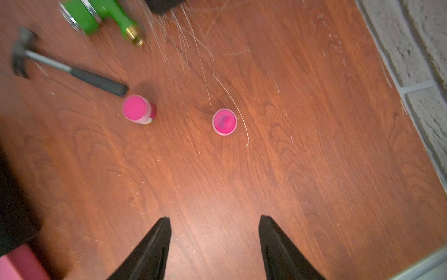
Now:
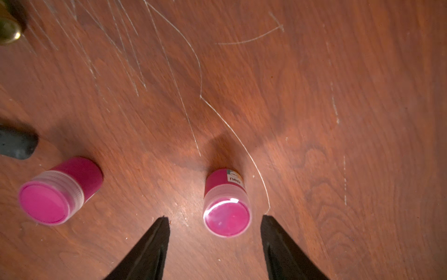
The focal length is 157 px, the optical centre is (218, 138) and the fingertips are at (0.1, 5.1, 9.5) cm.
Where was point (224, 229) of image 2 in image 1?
[223, 127]
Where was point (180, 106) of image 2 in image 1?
[203, 79]
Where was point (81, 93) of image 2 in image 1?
[157, 69]
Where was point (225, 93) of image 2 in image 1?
[225, 74]
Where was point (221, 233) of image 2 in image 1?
[222, 131]
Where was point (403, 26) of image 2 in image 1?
[297, 53]
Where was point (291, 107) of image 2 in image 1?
[255, 83]
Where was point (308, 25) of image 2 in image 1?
[259, 50]
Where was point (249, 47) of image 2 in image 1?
[235, 56]
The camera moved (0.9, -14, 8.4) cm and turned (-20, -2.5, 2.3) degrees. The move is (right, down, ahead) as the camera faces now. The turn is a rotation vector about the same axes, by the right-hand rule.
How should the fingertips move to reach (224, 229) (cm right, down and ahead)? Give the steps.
Match in image 1: (223, 127)
Lens distortion: small
Corrected for the turn = (223, 127) rotated by (20, 2.5, -2.3) degrees = (229, 68)
Shift in y = 68 - 229 = -161 px
Pixels from centre = 68 - 138 = -70 px
Depth = (focal length * move down - pixels from centre * move ahead) / shift = (157 * (-14) - (-70) * 8.4) / (-161) = (-2198 - (-588)) / (-161) = -1610 / (-161) = 10.0 cm
Right of the camera ~ 0.4 cm
Down from the camera ~ 5.4 cm
Offset = (right, down, depth) - fingertips = (0.4, 5.4, 10.0) - (0.1, 5.1, 9.5) = (0.3, 0.3, 0.5) cm
If I closed now, would that point be between the fingertips? yes
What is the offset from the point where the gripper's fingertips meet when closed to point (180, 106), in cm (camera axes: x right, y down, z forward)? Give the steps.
Match in image 1: (203, 79)
Lens distortion: small
Corrected for the turn = (203, 79) rotated by (20, 2.5, -2.3) degrees = (203, 5)
Shift in y = 5 - 106 = -101 px
Pixels from centre = 5 - 138 = -133 px
Depth = (focal length * move down - pixels from centre * move ahead) / shift = (157 * (-14) - (-133) * 8.4) / (-101) = (-2198 - (-1117.2)) / (-101) = -1080.8 / (-101) = 10.7 cm
Right of the camera ~ -2.6 cm
Down from the camera ~ -2.0 cm
Offset = (right, down, depth) - fingertips = (-2.6, -2.0, 10.7) - (0.1, 5.1, 9.5) = (-2.7, -7.1, 1.2) cm
If I closed now, would that point be between the fingertips? no
